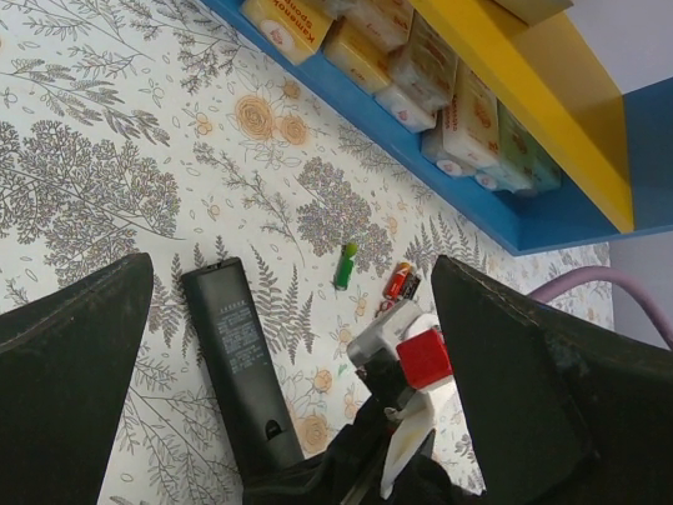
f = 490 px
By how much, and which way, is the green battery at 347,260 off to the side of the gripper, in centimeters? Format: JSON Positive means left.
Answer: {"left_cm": -4.4}
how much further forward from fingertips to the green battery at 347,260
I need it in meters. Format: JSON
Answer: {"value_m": 0.157}
